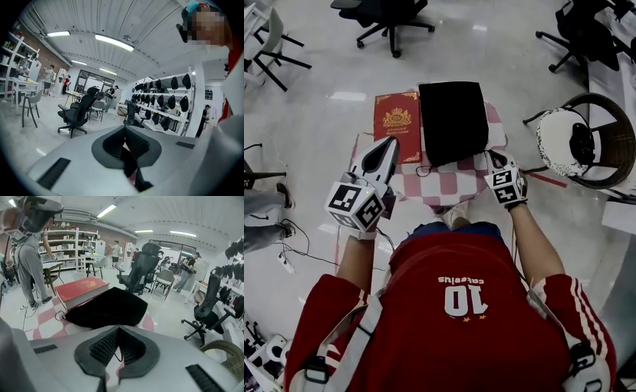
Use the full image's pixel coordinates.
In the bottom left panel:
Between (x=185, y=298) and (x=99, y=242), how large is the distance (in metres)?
4.734

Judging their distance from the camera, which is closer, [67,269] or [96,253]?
[96,253]

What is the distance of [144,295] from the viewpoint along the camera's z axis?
186.3cm

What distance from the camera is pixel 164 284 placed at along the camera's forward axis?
5.676 ft

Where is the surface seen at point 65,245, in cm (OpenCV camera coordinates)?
(-246.0, -211.9, 219.1)

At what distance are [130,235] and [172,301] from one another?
515.5 centimetres

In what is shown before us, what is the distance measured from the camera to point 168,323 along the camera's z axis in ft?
3.658

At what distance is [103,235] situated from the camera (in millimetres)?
3462

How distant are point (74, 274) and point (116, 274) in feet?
6.309

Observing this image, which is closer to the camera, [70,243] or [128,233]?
[70,243]

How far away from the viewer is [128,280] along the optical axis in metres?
1.186

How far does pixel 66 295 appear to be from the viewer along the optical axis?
256mm

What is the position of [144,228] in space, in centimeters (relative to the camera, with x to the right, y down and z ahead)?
(139.0, -396.4, 323.1)

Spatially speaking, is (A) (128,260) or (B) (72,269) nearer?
(B) (72,269)

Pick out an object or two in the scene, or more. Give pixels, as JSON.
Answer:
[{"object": "drawstring", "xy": [117, 355]}]

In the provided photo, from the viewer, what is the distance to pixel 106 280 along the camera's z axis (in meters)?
2.381

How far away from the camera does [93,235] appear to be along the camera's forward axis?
9.732ft

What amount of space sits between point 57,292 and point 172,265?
3.572 metres
